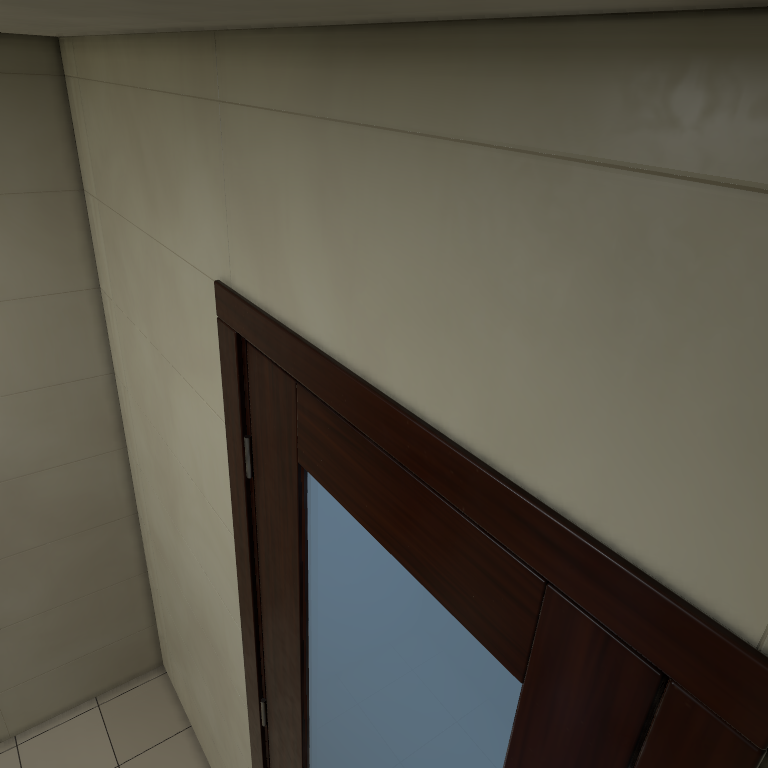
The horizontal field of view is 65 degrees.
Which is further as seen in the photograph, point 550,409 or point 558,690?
point 558,690

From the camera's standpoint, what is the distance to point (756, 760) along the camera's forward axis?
1.396 feet

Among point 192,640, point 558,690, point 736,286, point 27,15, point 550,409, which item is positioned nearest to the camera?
point 736,286

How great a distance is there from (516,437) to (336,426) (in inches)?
13.39

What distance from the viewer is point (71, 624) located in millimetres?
2353

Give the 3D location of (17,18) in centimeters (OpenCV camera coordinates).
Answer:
(-52.0, -51.9, 86.2)

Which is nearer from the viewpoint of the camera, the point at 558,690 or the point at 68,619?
the point at 558,690

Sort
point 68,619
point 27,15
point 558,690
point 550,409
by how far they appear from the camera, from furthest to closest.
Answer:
point 68,619, point 27,15, point 558,690, point 550,409

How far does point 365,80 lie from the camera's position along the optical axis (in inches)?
24.30

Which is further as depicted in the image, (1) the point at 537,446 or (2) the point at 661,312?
(1) the point at 537,446

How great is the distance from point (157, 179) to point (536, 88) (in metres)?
0.972

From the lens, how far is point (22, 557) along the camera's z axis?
6.975 feet

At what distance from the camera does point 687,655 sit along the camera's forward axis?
0.451 m

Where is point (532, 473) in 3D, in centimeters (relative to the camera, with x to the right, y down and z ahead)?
(13.6, 8.2, 55.5)

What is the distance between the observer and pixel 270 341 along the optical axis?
3.045 feet

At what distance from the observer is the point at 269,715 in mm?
1476

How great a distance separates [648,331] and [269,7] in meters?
0.393

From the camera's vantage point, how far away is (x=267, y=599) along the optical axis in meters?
1.276

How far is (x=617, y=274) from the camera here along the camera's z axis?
1.436ft

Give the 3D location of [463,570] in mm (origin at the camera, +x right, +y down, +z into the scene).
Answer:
(89, 208, 678)

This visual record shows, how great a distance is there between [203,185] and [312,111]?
0.393 m

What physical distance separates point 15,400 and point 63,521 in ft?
1.668

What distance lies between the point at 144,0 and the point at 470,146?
29.2cm
